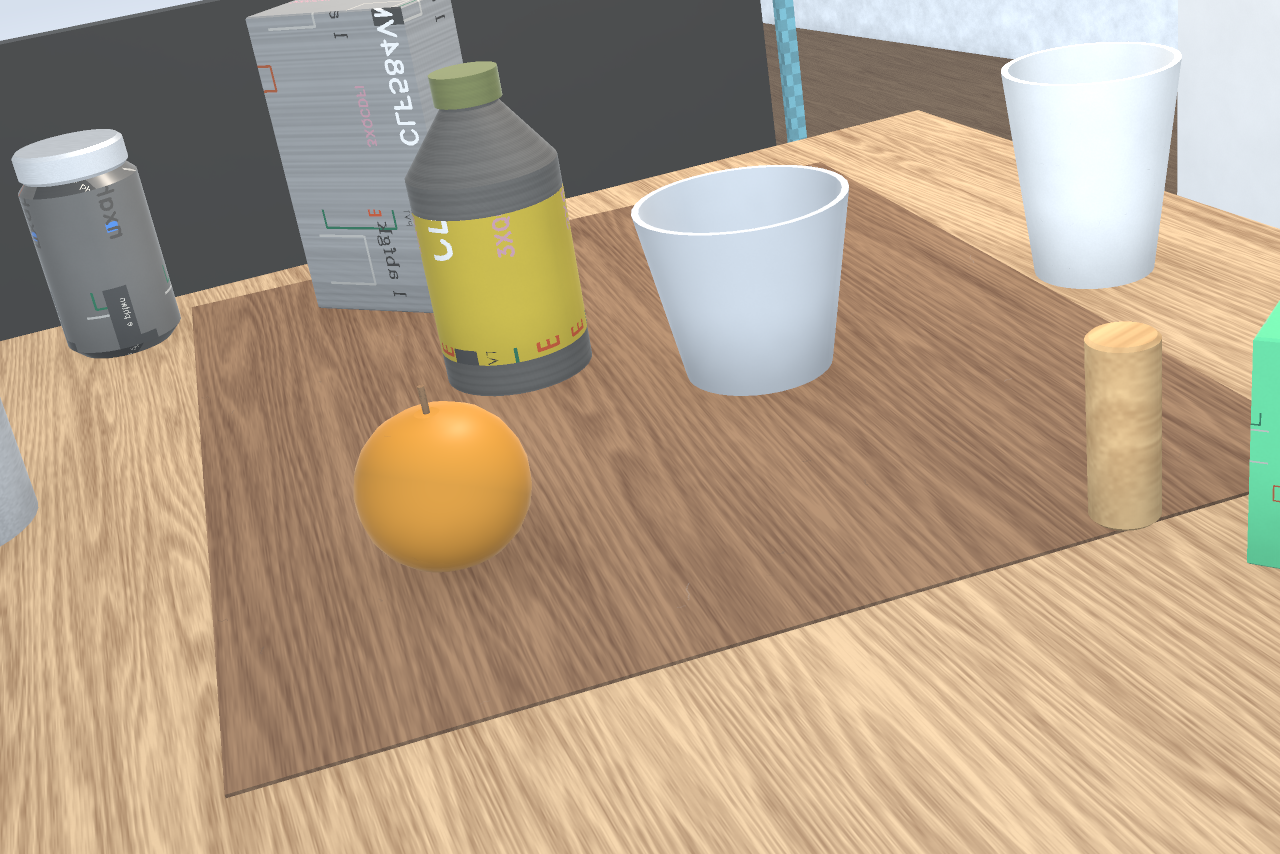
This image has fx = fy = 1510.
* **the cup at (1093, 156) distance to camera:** 25.7 inches
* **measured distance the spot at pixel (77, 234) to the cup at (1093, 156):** 19.5 inches
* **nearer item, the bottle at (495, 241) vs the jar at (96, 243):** the bottle
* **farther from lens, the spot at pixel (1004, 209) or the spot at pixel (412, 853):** the spot at pixel (1004, 209)
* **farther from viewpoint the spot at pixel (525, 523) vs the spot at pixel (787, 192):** the spot at pixel (787, 192)
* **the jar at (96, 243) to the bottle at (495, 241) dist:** 9.9 inches
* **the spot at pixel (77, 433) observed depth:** 28.0 inches
